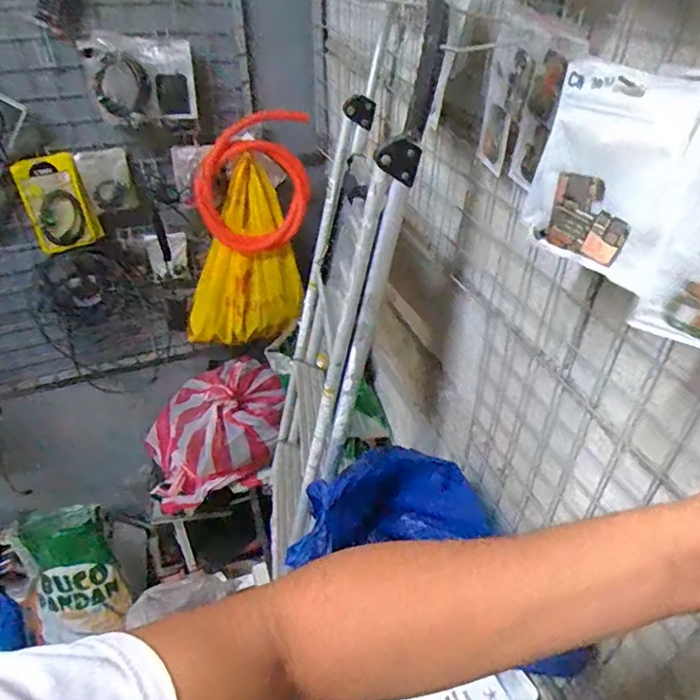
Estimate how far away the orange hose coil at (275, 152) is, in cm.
129.5
